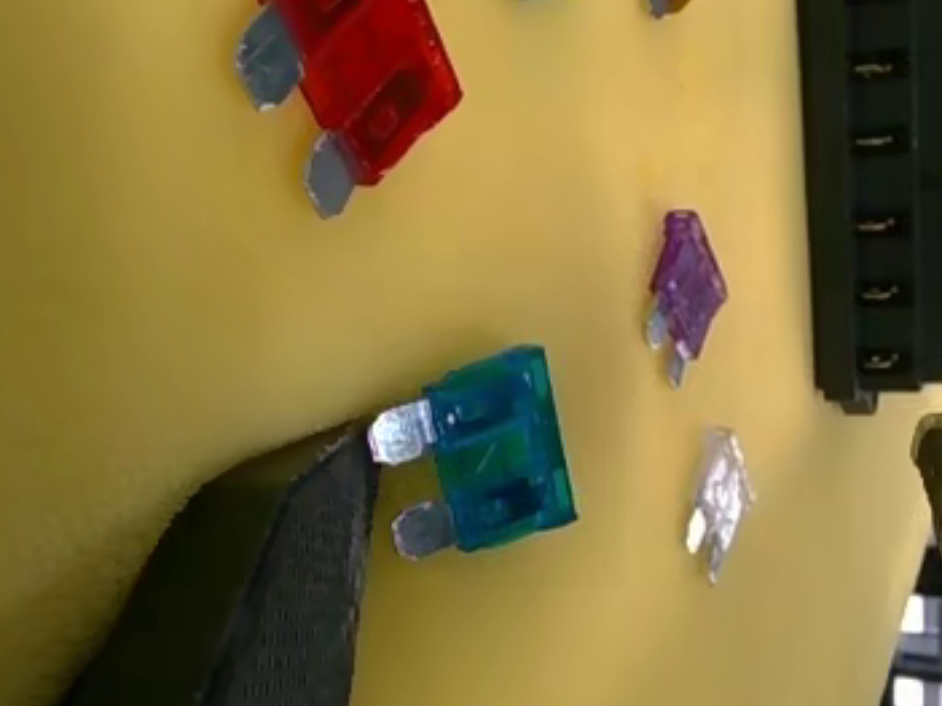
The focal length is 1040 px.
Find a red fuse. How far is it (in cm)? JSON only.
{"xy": [344, 33], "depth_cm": 8.5}
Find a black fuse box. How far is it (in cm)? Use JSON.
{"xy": [895, 55], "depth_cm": 22.0}
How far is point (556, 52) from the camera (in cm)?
12.4
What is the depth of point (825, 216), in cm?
23.0
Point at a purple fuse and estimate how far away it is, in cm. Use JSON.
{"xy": [691, 291], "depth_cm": 15.7}
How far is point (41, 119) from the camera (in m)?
0.065
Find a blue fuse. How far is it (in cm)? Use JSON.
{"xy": [481, 422], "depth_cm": 9.8}
